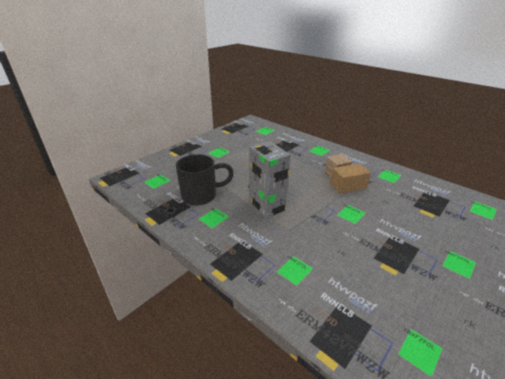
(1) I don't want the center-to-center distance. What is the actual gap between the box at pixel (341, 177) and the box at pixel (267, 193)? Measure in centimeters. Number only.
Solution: 12.8
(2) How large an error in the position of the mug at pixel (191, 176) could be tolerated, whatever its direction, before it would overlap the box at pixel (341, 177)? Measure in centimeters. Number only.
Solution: 20.4
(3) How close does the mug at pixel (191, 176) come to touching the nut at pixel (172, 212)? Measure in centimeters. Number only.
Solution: 2.8
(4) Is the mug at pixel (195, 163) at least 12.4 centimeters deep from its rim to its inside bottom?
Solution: No
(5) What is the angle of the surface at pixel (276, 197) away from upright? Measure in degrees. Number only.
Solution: 0
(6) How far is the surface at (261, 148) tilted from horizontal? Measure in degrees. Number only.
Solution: 1
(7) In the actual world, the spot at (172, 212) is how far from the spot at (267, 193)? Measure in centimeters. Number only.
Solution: 17.8
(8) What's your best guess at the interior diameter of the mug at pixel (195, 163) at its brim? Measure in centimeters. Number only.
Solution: 6.6
